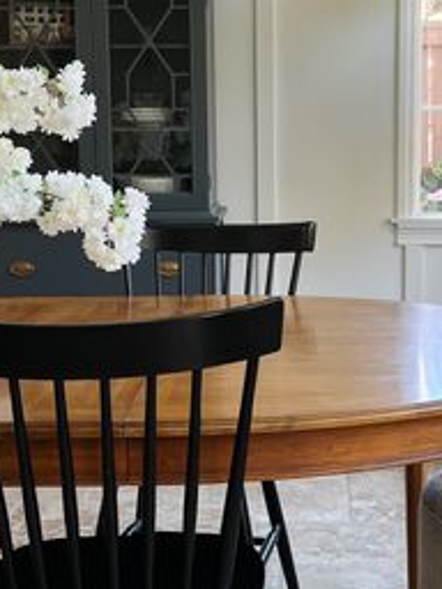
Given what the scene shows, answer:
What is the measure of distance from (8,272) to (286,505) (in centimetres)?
125

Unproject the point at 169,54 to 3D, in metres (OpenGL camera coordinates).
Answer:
(-0.18, 0.83, -3.95)

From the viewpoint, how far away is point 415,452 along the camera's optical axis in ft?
5.65

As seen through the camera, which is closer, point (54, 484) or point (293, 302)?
point (54, 484)

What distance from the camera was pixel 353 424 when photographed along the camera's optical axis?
165cm

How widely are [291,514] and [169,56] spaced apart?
1.61 meters

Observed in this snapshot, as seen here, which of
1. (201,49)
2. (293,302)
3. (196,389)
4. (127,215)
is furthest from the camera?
(201,49)

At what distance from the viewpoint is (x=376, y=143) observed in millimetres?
4241

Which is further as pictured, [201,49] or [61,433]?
[201,49]

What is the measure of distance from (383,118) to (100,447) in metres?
2.77

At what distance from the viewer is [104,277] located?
395 centimetres

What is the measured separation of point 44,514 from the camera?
3635mm

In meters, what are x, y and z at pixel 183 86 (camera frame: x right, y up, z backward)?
(-0.13, 0.72, -3.97)

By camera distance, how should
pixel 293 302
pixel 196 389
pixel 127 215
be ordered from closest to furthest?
pixel 196 389, pixel 127 215, pixel 293 302

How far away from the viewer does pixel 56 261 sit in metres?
3.96

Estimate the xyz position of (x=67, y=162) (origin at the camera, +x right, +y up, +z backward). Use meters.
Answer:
(-0.53, 0.47, -4.07)

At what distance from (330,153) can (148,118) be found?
28.3 inches

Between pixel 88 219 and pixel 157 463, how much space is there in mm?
508

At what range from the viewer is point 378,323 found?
7.64 feet

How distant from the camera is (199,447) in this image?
163cm

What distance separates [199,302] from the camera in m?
2.62

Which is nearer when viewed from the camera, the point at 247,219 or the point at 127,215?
the point at 127,215

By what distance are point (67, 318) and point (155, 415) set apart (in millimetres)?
872
